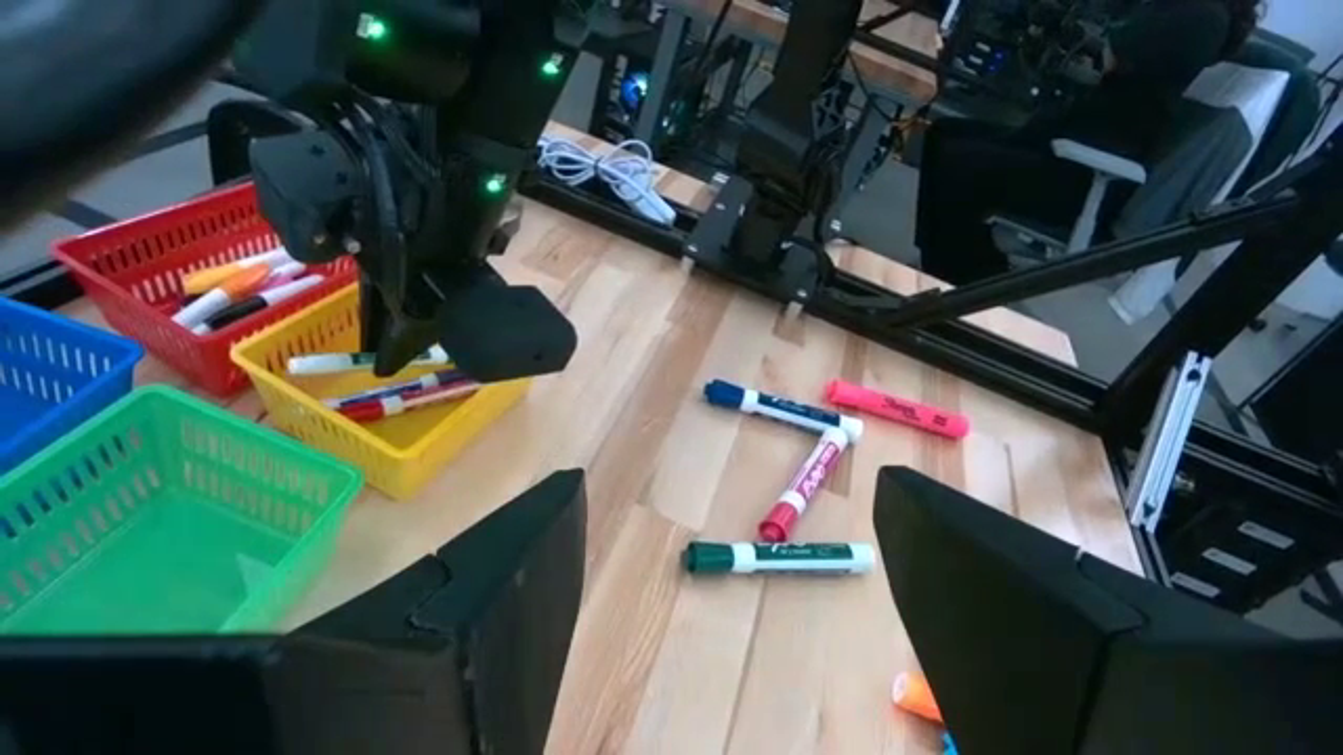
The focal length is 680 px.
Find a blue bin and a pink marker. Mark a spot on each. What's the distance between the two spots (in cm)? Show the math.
Blue bin: pixel (68, 363), depth ≈ 32.9 cm
Pink marker: pixel (846, 395), depth ≈ 53.7 cm
Difference across the image ≈ 43.3 cm
Depth difference = 53.7 - 32.9 = 20.8 cm
Distance = √(difference across the image² + depth difference²) = √(43.3² + 20.8²) = 48.0 cm
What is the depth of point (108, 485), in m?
0.299
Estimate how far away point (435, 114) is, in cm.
27.8
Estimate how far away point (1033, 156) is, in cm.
202.0
